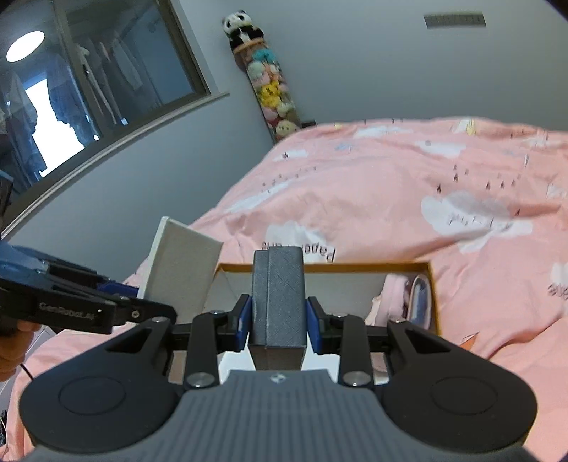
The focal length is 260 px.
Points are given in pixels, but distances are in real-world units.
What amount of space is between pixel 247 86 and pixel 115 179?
50.42 inches

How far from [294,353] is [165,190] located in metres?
1.52

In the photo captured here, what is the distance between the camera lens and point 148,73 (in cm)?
140.3

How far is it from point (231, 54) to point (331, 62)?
30.86 inches

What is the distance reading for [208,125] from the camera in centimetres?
164.2

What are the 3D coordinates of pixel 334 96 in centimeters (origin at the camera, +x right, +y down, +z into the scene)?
(41.3, -107.1, 176.8)

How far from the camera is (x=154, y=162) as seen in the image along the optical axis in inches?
54.14

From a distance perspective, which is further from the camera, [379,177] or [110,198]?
[110,198]

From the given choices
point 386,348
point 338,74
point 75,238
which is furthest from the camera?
point 338,74

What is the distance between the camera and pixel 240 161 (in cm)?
188.9

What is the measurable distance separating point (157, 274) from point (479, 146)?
81.1cm

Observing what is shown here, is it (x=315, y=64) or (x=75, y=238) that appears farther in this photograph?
(x=315, y=64)

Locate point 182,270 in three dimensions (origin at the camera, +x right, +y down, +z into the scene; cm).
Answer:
(-7.9, 2.5, 20.8)

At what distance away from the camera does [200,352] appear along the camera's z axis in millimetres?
70

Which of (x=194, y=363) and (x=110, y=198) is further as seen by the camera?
(x=110, y=198)

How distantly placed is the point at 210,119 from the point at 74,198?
3.385 feet

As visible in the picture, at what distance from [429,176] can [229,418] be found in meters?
0.58

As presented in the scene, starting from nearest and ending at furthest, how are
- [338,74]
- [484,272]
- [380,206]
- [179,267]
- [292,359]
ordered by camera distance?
1. [292,359]
2. [179,267]
3. [484,272]
4. [380,206]
5. [338,74]

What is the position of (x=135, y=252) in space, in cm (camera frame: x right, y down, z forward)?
(-79.5, 6.6, 132.3)

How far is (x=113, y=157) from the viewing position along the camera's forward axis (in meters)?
1.19

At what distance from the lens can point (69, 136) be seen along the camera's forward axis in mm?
1046

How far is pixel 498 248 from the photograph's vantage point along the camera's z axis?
320 mm

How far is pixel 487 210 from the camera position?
40.0 centimetres
